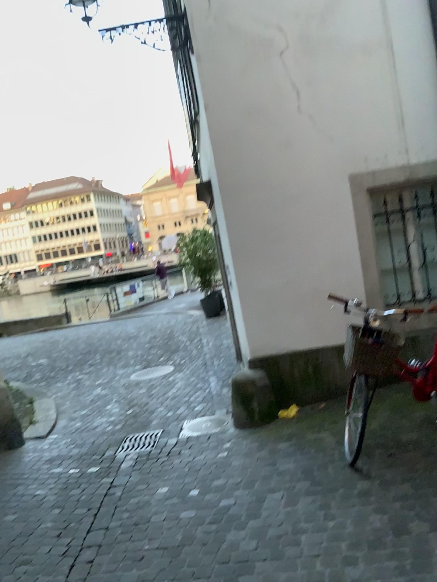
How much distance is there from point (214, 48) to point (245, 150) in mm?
972

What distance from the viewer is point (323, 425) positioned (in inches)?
162

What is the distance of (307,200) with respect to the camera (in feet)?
15.0

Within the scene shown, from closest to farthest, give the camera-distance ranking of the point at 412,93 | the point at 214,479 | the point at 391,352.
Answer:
the point at 391,352, the point at 214,479, the point at 412,93

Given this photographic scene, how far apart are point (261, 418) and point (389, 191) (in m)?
2.46

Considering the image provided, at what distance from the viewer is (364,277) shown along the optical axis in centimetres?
464

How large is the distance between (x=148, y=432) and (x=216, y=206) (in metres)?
2.38

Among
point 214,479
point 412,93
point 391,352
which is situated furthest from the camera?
point 412,93

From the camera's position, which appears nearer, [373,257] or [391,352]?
[391,352]

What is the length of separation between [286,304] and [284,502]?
2148mm

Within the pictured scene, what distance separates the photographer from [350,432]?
3.03 metres

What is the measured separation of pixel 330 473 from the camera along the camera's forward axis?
3164 mm

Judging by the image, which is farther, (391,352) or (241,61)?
(241,61)

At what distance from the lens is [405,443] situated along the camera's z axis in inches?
131

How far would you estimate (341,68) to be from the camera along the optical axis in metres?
4.45

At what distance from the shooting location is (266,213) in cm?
462

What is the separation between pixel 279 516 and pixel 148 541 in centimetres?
78

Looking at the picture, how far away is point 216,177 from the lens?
15.1ft

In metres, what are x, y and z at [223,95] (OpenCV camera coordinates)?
(0.05, -1.77, 4.53)

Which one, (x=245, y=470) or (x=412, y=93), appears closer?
(x=245, y=470)

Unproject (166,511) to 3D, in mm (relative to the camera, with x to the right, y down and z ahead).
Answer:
(-331, 1465, 3131)

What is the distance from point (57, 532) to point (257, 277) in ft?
8.83

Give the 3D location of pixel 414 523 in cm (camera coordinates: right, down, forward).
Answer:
(99, 120, 244)
